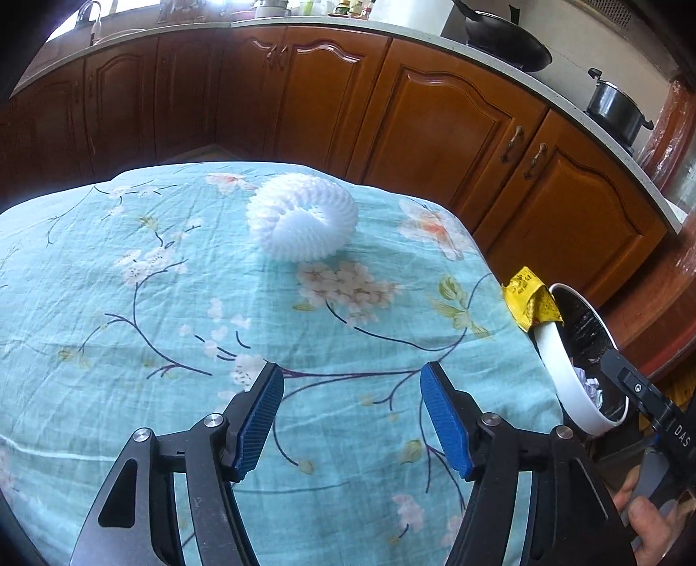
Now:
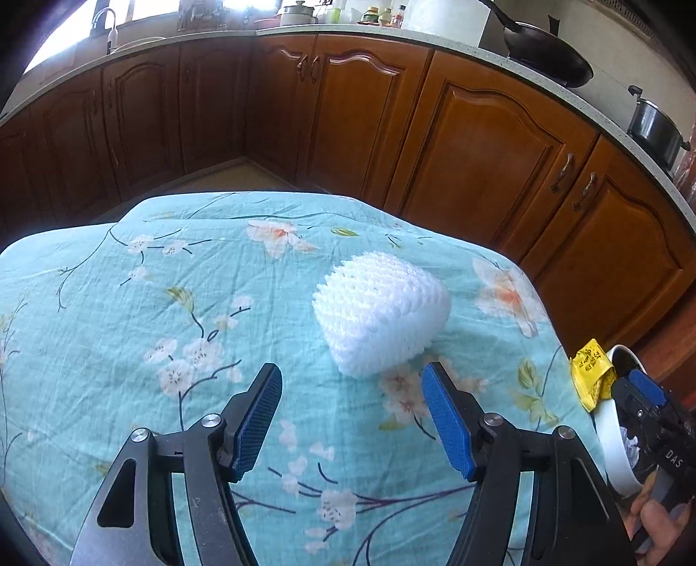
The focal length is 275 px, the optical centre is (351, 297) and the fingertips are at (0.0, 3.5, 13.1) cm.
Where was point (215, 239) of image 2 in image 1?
[180, 184]
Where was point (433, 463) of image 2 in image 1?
[344, 344]
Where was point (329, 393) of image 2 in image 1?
[253, 279]
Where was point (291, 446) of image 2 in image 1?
[216, 318]
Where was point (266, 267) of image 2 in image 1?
[217, 200]
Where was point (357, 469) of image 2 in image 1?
[269, 337]
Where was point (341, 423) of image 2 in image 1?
[259, 300]
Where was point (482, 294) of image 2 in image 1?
[404, 224]
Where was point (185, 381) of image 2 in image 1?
[142, 274]
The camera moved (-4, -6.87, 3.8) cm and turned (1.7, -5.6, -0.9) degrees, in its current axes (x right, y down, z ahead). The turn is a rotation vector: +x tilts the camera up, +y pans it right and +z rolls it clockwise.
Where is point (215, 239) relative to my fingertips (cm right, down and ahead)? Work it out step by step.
In image 1: (180, 184)
Lens distortion: too large to triangulate
Estimated depth ≈ 23.0 cm
Right of the camera ≈ -12.7 cm
Down from the camera ≈ -5.4 cm
Offset = (right, down, depth) - fingertips = (-12.7, -5.4, 23.0) - (0.0, 3.5, 13.1) = (-12.7, -8.9, 9.9) cm
If I closed now, would that point be between the fingertips? no
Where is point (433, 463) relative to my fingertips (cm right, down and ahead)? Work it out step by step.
In image 1: (344, 344)
Lens distortion: too large to triangulate
Estimated depth ≈ 14.6 cm
Right of the camera ≈ 5.2 cm
Down from the camera ≈ 10.6 cm
Offset = (right, down, depth) - fingertips = (5.2, 10.6, 14.6) - (0.0, 3.5, 13.1) = (5.2, 7.1, 1.5) cm
If I closed now, would that point be between the fingertips? no
